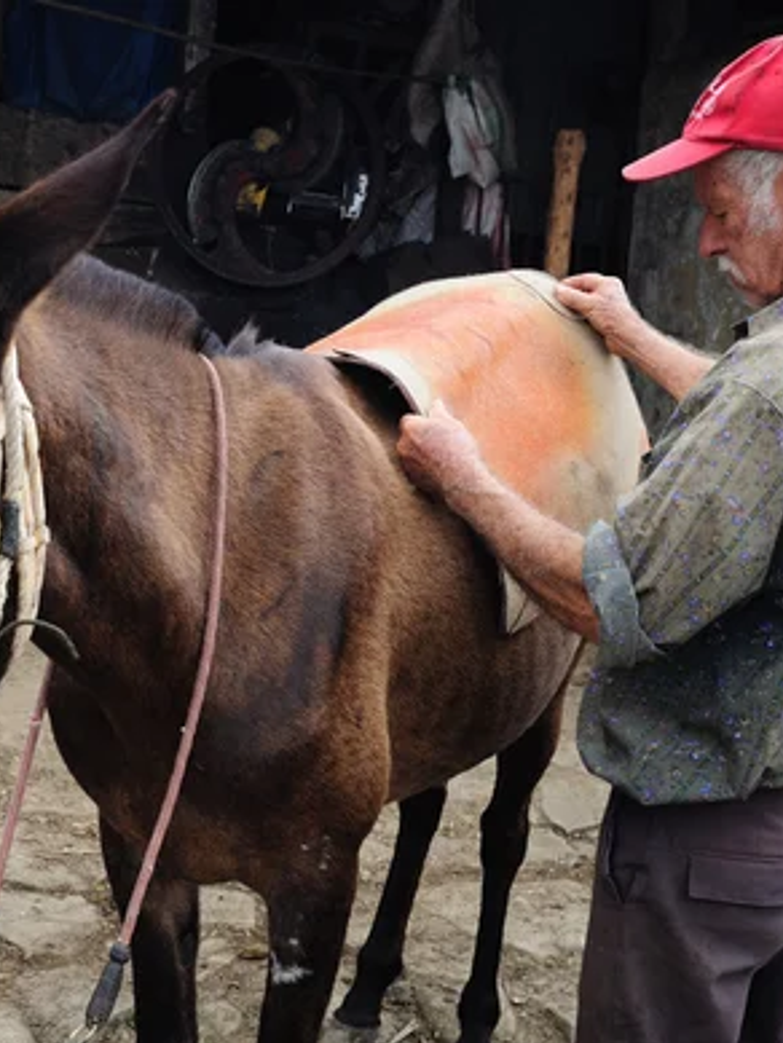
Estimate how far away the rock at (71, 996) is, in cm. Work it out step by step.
Endpoints: (25, 1010), (131, 990)
Physical size ≈ 29.3 cm
Size in pixels = √((131 − 25)² + (1010 − 990)²) = 108 px
Focal length ≈ 1390 px
Distance = focal length × physical size ÷ size in pixels = 1390 × 29.3 ÷ 108 = 377.1 cm
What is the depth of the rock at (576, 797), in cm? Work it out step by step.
Endpoints: (538, 785), (601, 819)
Physical size ≈ 26.9 cm
Size in pixels = √((601 − 538)² + (819 − 785)²) = 72 px
Distance = focal length × physical size ÷ size in pixels = 1390 × 26.9 ÷ 72 = 519.3 cm
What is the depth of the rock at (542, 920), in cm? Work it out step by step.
Endpoints: (507, 920), (587, 920)
Physical size ≈ 25.4 cm
Size in pixels = 587 − 507 = 80 px
Distance = focal length × physical size ÷ size in pixels = 1390 × 25.4 ÷ 80 = 441.3 cm
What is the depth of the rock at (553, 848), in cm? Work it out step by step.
Endpoints: (526, 856), (581, 856)
Physical size ≈ 19.7 cm
Size in pixels = 581 − 526 = 55 px
Distance = focal length × physical size ÷ size in pixels = 1390 × 19.7 ÷ 55 = 497.9 cm
